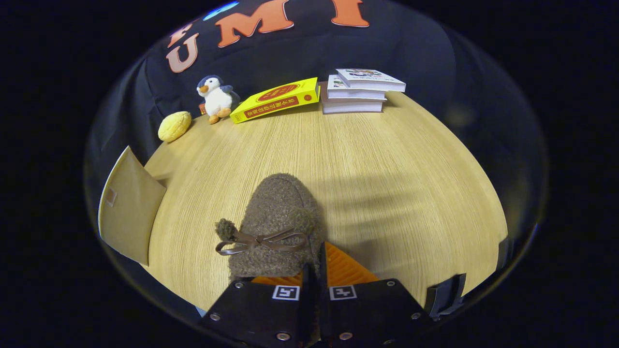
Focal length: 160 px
Could you tell me how far apart the spot at column 359, row 193 and the spot at column 298, row 143 really are in centimeters? Leave out the unit.
Answer: 16.1
Along the viewing direction, how far away is the spot at column 345, row 249 in centimeters? Leave out the unit.
Answer: 16.1
Tell me the distance from the viewpoint to the spot at column 234, row 124. (in centimeters) Leave out the unit.
Answer: 40.7
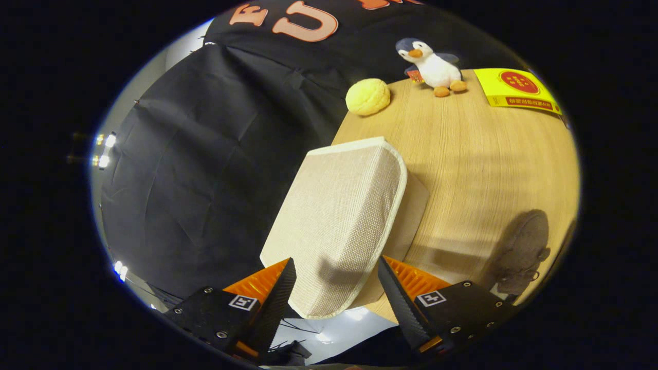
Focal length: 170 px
Could you tell me how far apart the spot at column 417, row 184 and the spot at column 324, row 135 really are in centimeters? Leave out the unit.
Answer: 87.3
Along the viewing direction, how far away is the spot at column 417, row 184 in centimeters? Leave out the unit.
Answer: 24.4
Tell me the distance from the viewpoint to the spot at column 403, row 212. (in centimeters) Leave out the unit.
Answer: 22.5
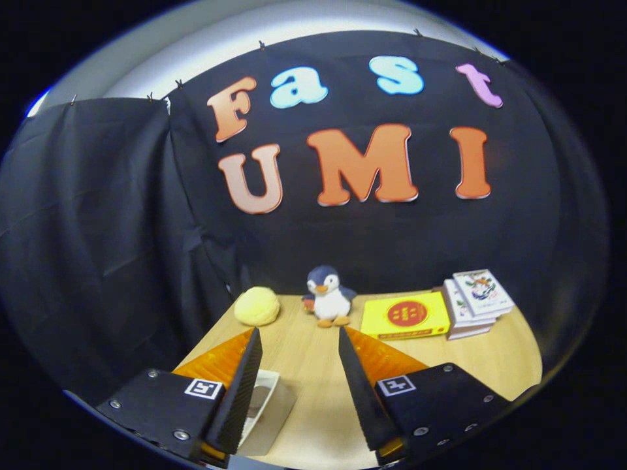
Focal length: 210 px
Could you tell me how far apart the spot at column 389, row 211 and the spot at column 210, row 108 really are in centimeters? Leave out the unit.
Answer: 96.2
Along the viewing direction, how far away is the spot at column 210, row 108 in centimeters? Leave out the unit.
Answer: 76.3
Tell me the distance from the viewpoint to the spot at column 452, row 206. (in centimeters) Leave out the unit.
Answer: 64.5
